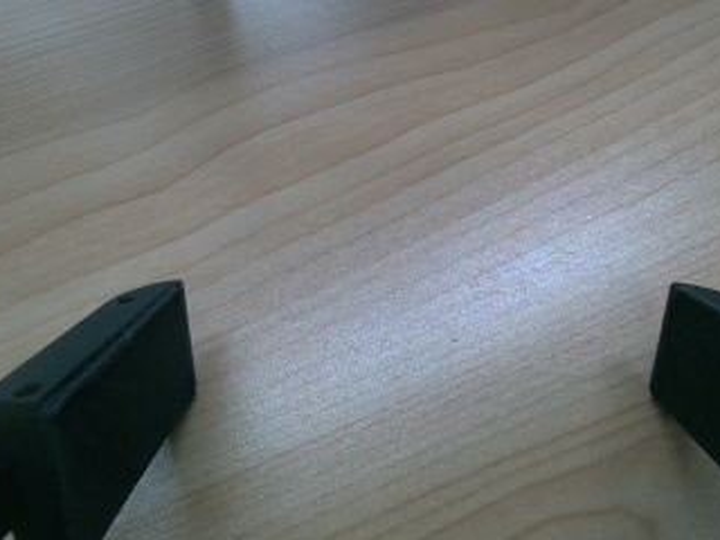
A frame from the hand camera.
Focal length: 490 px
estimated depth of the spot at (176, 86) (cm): 13.8
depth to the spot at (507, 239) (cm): 11.2
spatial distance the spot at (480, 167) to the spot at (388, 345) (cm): 5.2
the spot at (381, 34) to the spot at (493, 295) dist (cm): 8.9
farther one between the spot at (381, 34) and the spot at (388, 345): spot at (381, 34)
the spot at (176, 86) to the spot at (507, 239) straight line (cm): 10.0
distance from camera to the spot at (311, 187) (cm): 12.1
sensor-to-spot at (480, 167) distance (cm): 12.2
